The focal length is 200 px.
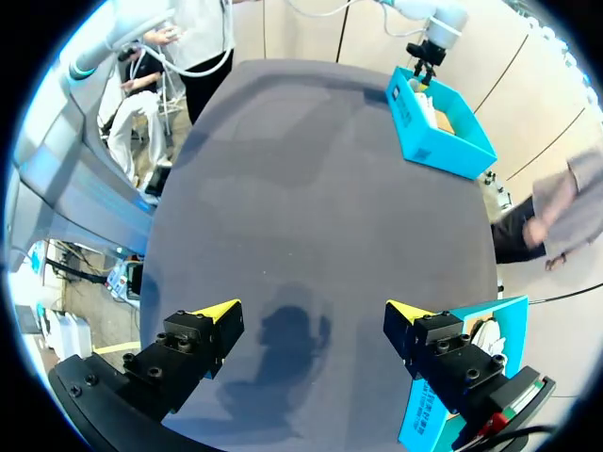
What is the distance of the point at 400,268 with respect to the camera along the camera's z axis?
39.5 cm

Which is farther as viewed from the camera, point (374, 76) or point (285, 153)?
point (374, 76)

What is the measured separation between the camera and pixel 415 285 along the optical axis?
386 mm

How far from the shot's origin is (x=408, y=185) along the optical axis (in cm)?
46.6

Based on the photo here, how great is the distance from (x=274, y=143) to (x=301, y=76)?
396mm

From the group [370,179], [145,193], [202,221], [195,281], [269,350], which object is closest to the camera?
[269,350]

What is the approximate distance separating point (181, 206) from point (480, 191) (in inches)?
35.84

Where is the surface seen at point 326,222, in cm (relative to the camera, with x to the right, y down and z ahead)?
(2.5, -1.9, 41.2)

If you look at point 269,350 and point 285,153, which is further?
point 285,153

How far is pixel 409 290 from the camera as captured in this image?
38.1cm

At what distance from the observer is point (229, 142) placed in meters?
0.461

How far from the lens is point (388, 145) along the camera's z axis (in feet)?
1.651

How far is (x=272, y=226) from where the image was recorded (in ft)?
1.311

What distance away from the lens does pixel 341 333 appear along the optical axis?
0.345 metres

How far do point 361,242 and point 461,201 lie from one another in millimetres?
369

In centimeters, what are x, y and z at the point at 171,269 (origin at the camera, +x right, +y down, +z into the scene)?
(-31.5, 8.4, 34.7)

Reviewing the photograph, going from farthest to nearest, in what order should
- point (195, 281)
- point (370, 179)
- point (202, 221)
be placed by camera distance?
point (370, 179), point (202, 221), point (195, 281)

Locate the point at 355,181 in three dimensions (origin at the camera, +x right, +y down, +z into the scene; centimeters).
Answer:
(9.7, -11.9, 45.2)

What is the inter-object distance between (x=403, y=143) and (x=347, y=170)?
213 mm

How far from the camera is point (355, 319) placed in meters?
0.356

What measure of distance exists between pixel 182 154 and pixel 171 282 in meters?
0.348

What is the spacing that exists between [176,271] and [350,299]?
14.67 inches

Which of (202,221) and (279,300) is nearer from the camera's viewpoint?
(279,300)
